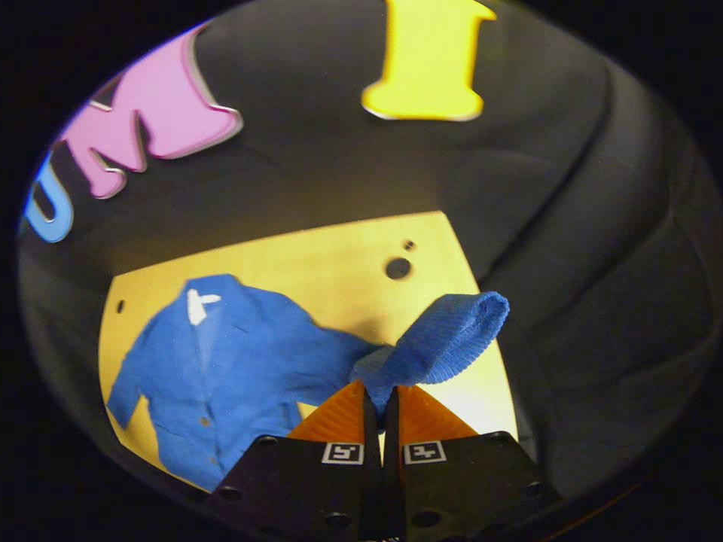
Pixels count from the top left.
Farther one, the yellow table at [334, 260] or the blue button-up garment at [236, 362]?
The yellow table
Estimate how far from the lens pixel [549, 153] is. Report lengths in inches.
12.4 inches
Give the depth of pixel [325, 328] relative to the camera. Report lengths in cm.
37.8 centimeters
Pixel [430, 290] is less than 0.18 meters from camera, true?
No
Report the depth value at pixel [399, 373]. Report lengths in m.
0.120 meters
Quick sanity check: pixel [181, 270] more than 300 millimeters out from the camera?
Yes
